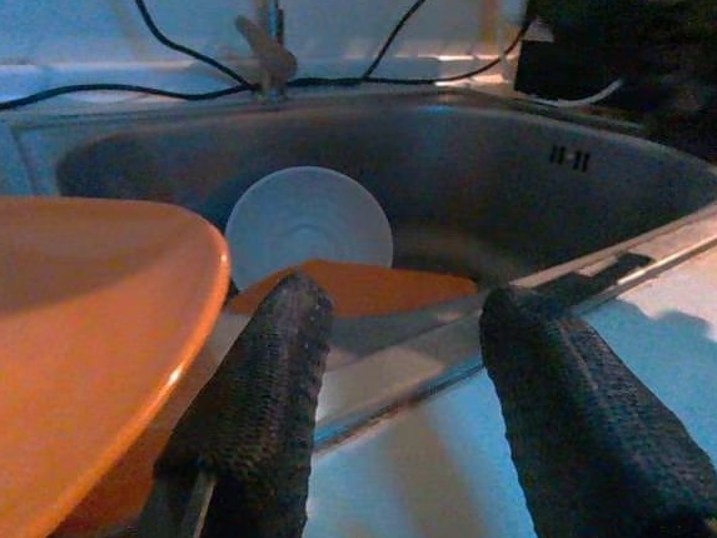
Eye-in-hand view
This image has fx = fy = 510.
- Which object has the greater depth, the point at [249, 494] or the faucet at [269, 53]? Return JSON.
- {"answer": "faucet at [269, 53]"}
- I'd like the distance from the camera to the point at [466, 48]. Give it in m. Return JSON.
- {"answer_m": 0.754}
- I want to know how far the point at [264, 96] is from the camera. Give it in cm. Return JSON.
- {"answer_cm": 56.2}
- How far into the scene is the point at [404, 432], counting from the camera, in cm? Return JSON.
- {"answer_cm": 12.4}
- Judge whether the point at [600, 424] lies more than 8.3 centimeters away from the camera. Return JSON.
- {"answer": false}
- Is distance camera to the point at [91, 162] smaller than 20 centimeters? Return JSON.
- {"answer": false}
